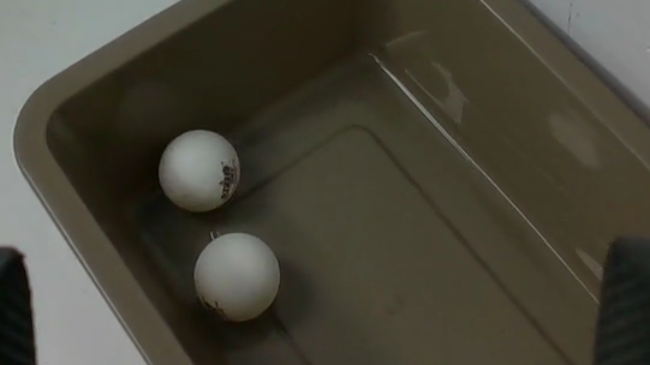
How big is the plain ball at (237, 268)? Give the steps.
True size ~ 3.9 cm
Endpoints: (237, 233), (237, 321)
Size in the image = 321 - 233 = 88 px
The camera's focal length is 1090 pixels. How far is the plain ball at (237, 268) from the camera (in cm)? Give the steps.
Depth = focal length * true size / size in the image = 1090 * 3.9 / 88 = 48.3 cm
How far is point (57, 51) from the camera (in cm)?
60.8
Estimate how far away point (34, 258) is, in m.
0.544
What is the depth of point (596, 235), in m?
0.518
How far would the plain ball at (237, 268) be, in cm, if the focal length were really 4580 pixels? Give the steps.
Depth = focal length * true size / size in the image = 4580 * 3.9 / 88 = 203.0 cm
